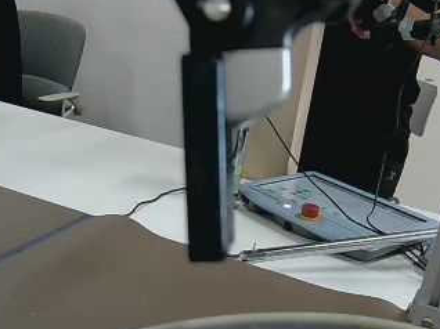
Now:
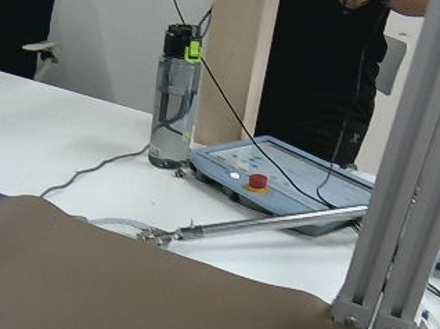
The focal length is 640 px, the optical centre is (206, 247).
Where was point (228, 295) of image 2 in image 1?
[310, 301]
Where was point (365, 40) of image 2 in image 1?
[402, 83]
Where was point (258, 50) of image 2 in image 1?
[304, 90]
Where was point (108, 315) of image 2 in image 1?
[205, 316]
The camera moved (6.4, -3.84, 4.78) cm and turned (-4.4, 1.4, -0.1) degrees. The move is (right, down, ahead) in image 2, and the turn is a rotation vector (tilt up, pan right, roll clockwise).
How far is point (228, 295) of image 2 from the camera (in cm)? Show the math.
Same point in image 1: (310, 301)
Lens distortion: small
Corrected for the turn = (310, 301) rotated by (4.4, -1.4, 0.1) degrees = (294, 252)
Parallax in x = 294 - 228 = 66 px
Pixels from centre = 294 - 206 = 88 px
Depth = (focal length × move right - pixels from centre × move ahead) / parallax = (640 × 6.4 - 88 × 4.78) / 66 = (4096 - 420.64) / 66 = 3675.36 / 66 = 55.7 cm
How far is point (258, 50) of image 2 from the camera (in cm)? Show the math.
Same point in image 1: (304, 90)
Lens distortion: small
Corrected for the turn = (304, 90) rotated by (4.4, -1.4, 0.1) degrees = (290, 38)
Parallax in x = 290 - 258 = 32 px
Pixels from centre = 290 - 206 = 84 px
Depth = (focal length × move right - pixels from centre × move ahead) / parallax = (640 × 6.4 - 84 × 4.78) / 32 = (4096 - 401.52) / 32 = 3694.48 / 32 = 115.5 cm
